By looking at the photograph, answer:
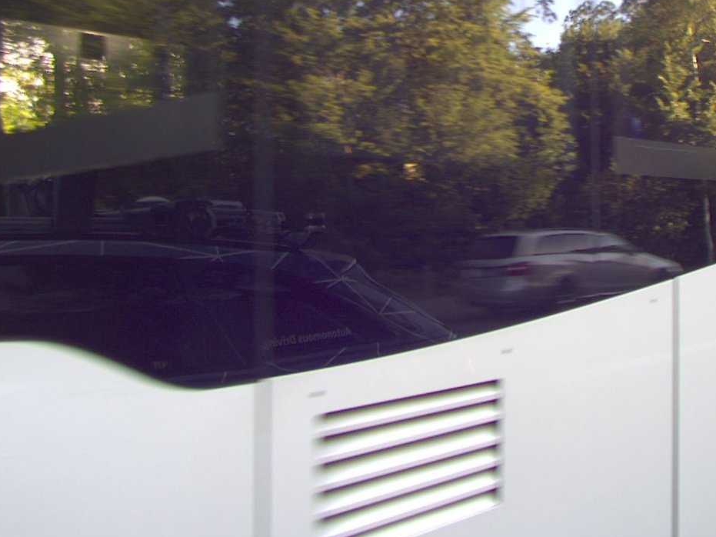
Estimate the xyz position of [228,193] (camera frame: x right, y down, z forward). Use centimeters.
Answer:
(-23, -13, 137)

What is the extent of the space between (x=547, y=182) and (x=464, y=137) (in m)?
0.26

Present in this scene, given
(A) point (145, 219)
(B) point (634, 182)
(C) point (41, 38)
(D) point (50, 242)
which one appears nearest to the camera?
(D) point (50, 242)

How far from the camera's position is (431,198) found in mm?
1646

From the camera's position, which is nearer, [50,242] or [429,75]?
[50,242]

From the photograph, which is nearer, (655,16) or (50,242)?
(50,242)

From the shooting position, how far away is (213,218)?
1.39 metres

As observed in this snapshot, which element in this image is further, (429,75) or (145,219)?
(429,75)

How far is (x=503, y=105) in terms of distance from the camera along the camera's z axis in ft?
6.24

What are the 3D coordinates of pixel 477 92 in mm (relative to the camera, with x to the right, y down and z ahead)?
(283, -402, 1766)

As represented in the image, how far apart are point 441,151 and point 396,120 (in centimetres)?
15

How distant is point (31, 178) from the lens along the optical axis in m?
1.82

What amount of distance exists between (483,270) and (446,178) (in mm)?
10717

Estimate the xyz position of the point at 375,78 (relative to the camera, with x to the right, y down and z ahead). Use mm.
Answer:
(37, -376, 1542)

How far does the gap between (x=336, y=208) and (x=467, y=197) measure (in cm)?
35

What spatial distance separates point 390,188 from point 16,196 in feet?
2.26

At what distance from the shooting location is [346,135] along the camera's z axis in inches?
59.0

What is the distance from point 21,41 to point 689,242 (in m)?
18.3

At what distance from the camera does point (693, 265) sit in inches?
608

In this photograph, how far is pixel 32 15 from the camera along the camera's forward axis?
1.37 metres

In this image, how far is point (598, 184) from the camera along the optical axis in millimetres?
2035

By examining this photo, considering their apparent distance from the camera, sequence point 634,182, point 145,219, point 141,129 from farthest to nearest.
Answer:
point 141,129 > point 634,182 > point 145,219

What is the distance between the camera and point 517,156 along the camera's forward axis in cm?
203
